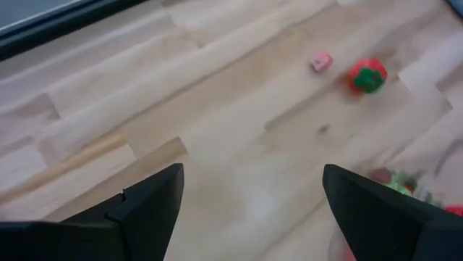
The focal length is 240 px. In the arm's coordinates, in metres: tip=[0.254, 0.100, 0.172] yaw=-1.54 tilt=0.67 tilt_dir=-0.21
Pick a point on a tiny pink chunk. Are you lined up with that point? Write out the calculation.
Tiny pink chunk: pixel (321, 61)
Going straight down, the gripper lands at: (215, 193)
Error right in the image ≈ 0.135 m
Error up in the image ≈ 0.170 m
Image right, in the arm's axes = (cos(yaw), sin(yaw)) = (cos(-1.54), sin(-1.54)) = (0.031, -1.000)
Image up, in the arm's axes = (-sin(yaw), cos(yaw)) = (1.000, 0.031)
Move = error right × image right + error up × image up = 0.135 × (0.031, -1.000) + 0.170 × (1.000, 0.031) = (0.174, -0.130) m
Goal = tip + move = (0.254, 0.100) + (0.174, -0.130) = (0.428, -0.030) m
Distance to move = √(0.174² + (-0.130)²) = 0.217 m
Lined up (within 0.02 m)? 0.217 ≥ 0.02, so no
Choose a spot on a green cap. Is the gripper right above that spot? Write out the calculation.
Green cap: pixel (367, 76)
Going straight down, the gripper lands at: (215, 193)
Error right in the image ≈ 0.185 m
Error up in the image ≈ 0.142 m
Image right, in the arm's axes = (cos(yaw), sin(yaw)) = (cos(-1.54), sin(-1.54)) = (0.031, -1.000)
Image up, in the arm's axes = (-sin(yaw), cos(yaw)) = (1.000, 0.031)
Move = error right × image right + error up × image up = 0.185 × (0.031, -1.000) + 0.142 × (1.000, 0.031) = (0.148, -0.181) m
Goal = tip + move = (0.254, 0.100) + (0.148, -0.181) = (0.402, -0.081) m
Distance to move = √(0.148² + (-0.181)²) = 0.234 m
Lined up (within 0.02 m)? 0.234 ≥ 0.02, so no
